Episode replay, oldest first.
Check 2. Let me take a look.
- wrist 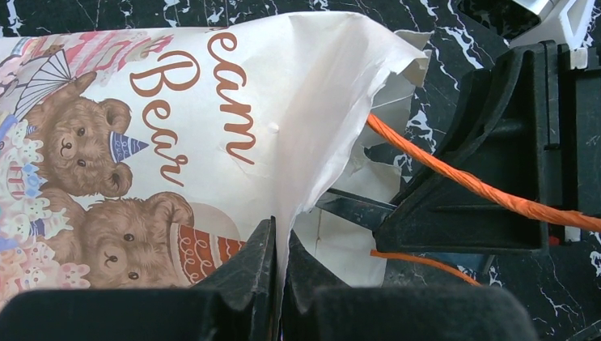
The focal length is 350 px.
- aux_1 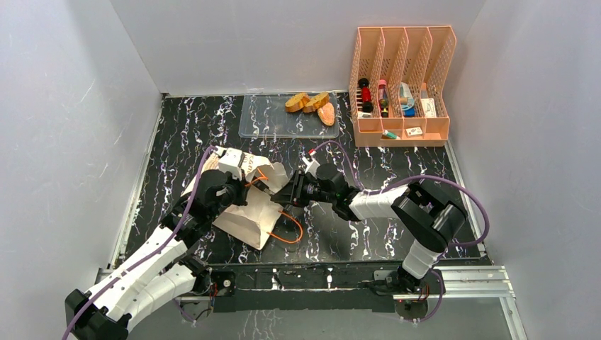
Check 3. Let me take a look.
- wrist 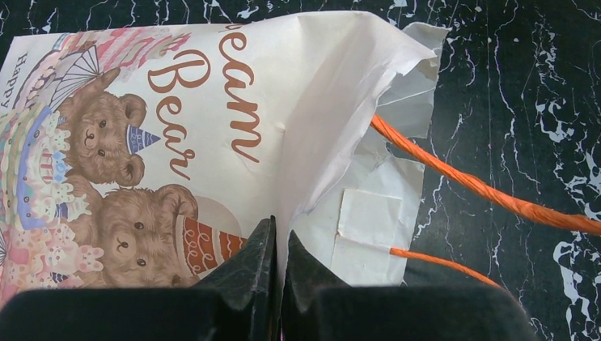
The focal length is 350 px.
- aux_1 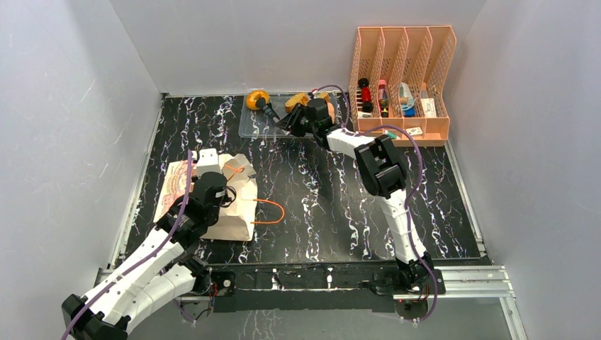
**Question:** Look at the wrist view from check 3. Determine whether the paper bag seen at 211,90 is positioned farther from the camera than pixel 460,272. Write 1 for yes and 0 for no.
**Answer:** 0

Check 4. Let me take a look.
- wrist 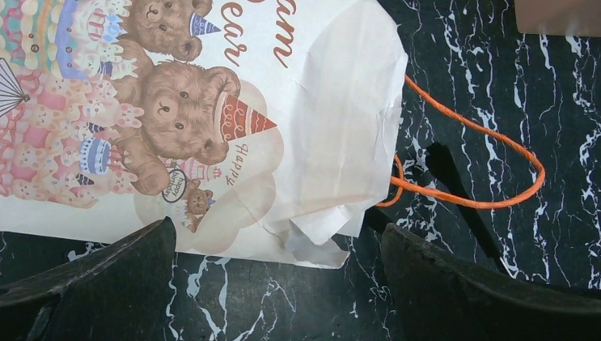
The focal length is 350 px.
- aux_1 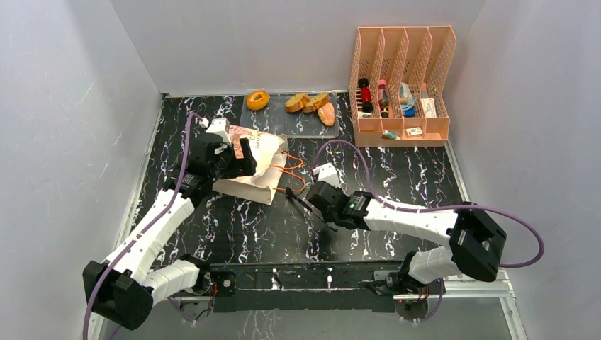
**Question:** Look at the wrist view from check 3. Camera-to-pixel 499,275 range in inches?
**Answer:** I'd estimate 12.0 inches.

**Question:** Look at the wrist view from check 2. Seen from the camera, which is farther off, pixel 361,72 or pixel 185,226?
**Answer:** Pixel 185,226 sits farther back.

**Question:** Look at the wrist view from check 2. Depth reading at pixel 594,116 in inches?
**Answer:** The depth is 6.5 inches.

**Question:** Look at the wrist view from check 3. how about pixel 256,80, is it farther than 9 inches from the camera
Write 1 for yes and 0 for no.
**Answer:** 0

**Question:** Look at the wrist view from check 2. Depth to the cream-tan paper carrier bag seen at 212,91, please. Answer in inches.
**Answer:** It's roughly 5.6 inches from the lens.

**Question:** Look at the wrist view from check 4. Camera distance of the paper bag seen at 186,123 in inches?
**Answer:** Somewhere near 7.8 inches.

